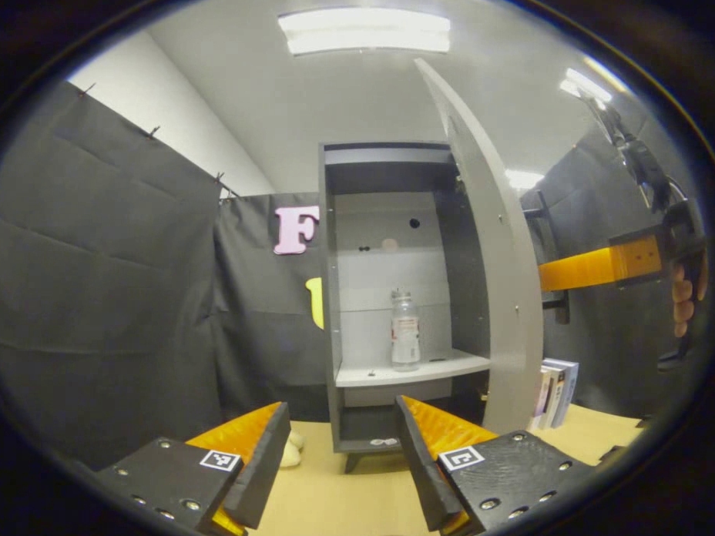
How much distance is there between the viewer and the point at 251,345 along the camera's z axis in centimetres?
103.0

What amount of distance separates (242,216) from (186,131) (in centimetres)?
118.1

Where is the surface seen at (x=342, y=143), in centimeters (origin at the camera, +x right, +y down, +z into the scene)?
(-3.4, -39.5, 60.8)

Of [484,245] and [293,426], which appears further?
[293,426]

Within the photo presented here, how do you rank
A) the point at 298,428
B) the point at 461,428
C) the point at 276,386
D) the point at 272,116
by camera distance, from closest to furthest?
the point at 461,428 < the point at 298,428 < the point at 276,386 < the point at 272,116

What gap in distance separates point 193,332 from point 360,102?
262.3 cm

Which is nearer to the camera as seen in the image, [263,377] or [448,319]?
[448,319]

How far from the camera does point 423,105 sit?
1.994m

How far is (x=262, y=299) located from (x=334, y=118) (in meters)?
2.319

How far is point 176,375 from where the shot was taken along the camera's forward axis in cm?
74.4

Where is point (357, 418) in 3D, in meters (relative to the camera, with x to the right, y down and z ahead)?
(0.013, 0.508, 0.607)

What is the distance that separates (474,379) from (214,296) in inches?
46.76

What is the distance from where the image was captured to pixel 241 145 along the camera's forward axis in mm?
2451

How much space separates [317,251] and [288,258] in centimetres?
16.4

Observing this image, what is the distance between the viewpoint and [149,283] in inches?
29.66

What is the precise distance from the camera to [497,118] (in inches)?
68.41

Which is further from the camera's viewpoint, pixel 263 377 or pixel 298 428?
pixel 263 377

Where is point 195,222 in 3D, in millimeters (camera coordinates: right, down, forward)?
(-882, -294, 1119)

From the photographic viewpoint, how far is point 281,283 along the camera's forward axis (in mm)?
1192

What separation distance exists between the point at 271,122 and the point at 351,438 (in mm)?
3003

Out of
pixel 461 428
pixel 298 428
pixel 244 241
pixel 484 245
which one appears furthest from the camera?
pixel 244 241

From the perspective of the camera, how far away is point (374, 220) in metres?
0.847

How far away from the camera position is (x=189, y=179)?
1.080 m
